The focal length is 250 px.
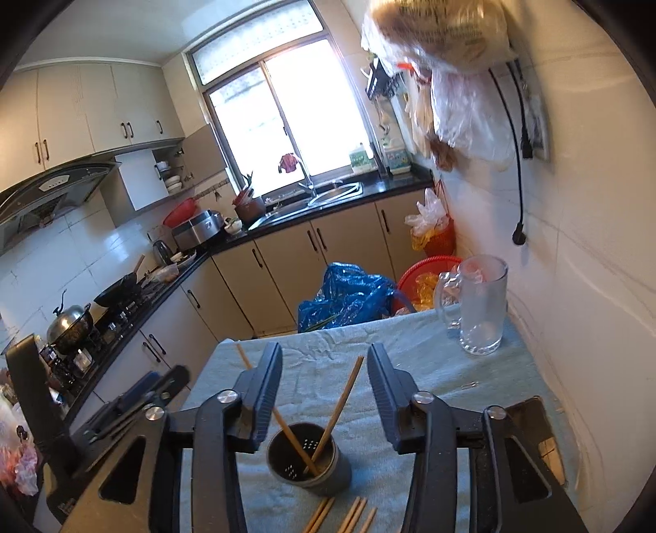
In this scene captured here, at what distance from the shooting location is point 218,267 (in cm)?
159.4

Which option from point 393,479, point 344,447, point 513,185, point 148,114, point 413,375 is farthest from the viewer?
point 148,114

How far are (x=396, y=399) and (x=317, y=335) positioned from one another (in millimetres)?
488

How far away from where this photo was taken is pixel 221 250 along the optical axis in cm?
152.7

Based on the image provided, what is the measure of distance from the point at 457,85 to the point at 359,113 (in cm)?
142.0

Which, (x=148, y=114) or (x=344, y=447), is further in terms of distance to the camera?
(x=148, y=114)

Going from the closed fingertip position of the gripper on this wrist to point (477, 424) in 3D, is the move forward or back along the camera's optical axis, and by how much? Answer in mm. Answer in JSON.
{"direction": "back", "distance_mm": 67}

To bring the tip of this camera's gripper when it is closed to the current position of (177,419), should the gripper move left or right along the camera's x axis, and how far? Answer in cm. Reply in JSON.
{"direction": "left", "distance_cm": 5.1}

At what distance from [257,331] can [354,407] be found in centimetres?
161.1

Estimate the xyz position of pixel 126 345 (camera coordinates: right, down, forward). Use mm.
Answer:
(-863, 273, 831)

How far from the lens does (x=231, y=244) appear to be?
59.01 inches

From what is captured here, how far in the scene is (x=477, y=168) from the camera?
586mm

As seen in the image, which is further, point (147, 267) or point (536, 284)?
point (147, 267)

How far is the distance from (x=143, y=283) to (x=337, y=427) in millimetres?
1596

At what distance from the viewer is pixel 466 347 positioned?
14.97 inches

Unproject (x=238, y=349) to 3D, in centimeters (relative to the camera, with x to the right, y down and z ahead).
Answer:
(-21.3, 16.7, 59.2)

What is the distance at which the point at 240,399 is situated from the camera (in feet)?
0.253

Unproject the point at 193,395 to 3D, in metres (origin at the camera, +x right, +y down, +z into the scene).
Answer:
(-0.305, 0.267, 0.495)

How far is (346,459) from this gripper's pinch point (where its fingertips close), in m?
0.241

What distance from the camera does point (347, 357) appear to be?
0.472m

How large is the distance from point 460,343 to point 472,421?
1.281ft

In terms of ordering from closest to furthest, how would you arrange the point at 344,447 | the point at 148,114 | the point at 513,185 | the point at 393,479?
the point at 393,479
the point at 344,447
the point at 513,185
the point at 148,114

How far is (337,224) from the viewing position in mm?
1352

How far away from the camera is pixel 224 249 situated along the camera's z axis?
4.980ft

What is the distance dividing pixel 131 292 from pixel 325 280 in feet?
3.560

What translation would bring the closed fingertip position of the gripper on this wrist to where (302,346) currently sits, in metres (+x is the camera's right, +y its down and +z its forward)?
(-0.047, 0.103, 0.413)

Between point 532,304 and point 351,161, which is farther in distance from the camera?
point 351,161
